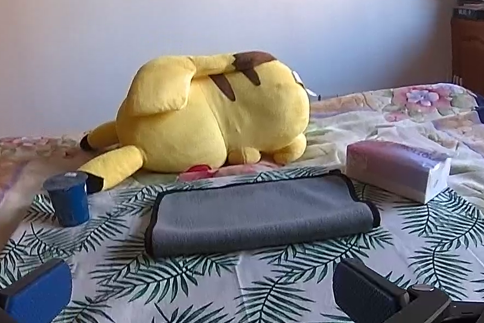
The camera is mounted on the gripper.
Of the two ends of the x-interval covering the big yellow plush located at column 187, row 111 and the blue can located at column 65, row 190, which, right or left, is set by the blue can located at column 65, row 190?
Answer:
Left.
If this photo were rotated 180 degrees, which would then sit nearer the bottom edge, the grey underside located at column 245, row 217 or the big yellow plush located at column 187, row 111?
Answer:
The big yellow plush.
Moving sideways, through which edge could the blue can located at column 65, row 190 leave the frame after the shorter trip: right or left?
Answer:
Left.
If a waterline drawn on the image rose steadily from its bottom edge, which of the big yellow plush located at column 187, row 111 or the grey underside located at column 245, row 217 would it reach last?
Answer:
The big yellow plush.
